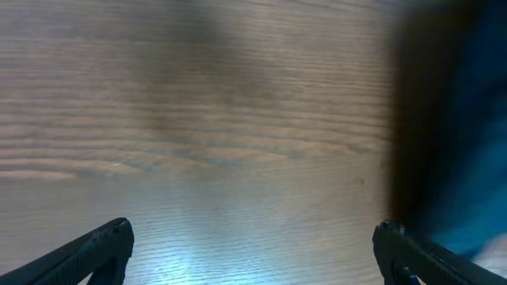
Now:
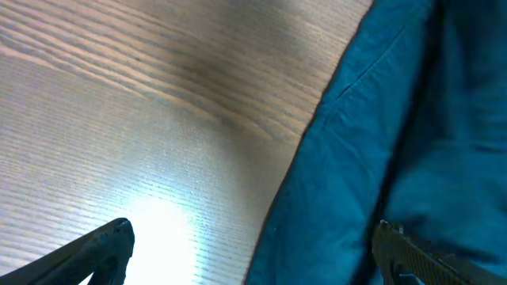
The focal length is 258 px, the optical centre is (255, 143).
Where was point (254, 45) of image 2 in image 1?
[85, 86]
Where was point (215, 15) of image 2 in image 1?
[29, 72]
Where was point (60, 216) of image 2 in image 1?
out of view
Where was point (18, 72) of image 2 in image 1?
out of view
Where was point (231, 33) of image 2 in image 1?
[55, 84]
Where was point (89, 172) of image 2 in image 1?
out of view
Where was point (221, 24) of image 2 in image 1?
[40, 78]
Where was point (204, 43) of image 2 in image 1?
[28, 105]
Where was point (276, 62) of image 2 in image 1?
[116, 93]
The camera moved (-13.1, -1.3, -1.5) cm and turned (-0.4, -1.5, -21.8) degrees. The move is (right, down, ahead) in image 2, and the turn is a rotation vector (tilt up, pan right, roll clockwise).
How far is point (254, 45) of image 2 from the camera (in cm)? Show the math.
Match in image 1: (85, 86)
Lens distortion: small
With the camera's turn undone = (85, 86) rotated by (0.4, 1.5, 21.8) degrees = (127, 28)
Parallax in x = 127 - 254 = -127 px
Pixels from centre = 127 - 255 = -128 px
Depth = (focal length * move right - pixels from centre * move ahead) / parallax = (258 * (-13.1) - (-128) * (-1.5)) / (-127) = (-3379.8 - 192) / (-127) = -3571.8 / (-127) = 28.1 cm
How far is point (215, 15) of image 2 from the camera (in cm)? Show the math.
Match in image 1: (29, 72)
Lens distortion: small
With the camera's turn undone = (29, 72) rotated by (0.4, 1.5, 21.8) degrees = (82, -5)
Parallax in x = 82 - 215 = -133 px
Pixels from centre = 82 - 255 = -173 px
Depth = (focal length * move right - pixels from centre * move ahead) / parallax = (258 * (-13.1) - (-173) * (-1.5)) / (-133) = (-3379.8 - 259.5) / (-133) = -3639.3 / (-133) = 27.4 cm
